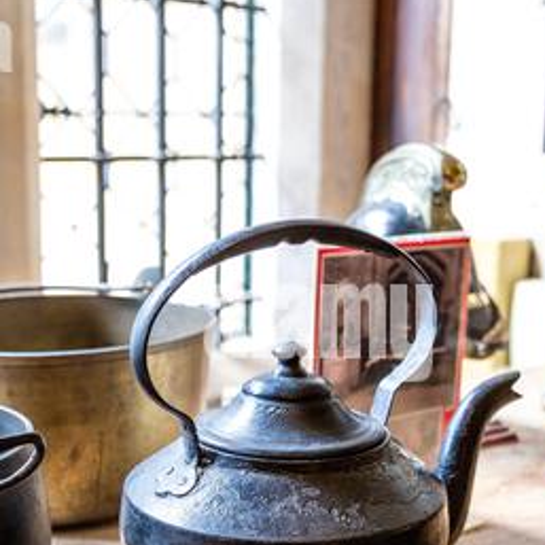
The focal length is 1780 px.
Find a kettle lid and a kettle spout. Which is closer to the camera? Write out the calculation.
Kettle lid: pixel (289, 416), depth ≈ 108.4 cm
Kettle spout: pixel (469, 444), depth ≈ 119.6 cm
Compare the depths: 108.4 < 119.6
Closer: kettle lid
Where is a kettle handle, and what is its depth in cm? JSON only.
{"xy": [266, 242], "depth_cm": 108.0}
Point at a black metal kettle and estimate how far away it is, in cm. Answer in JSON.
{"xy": [291, 539], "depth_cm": 103.6}
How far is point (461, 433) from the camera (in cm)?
119.6
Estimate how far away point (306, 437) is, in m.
1.08
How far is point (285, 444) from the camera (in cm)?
107.0
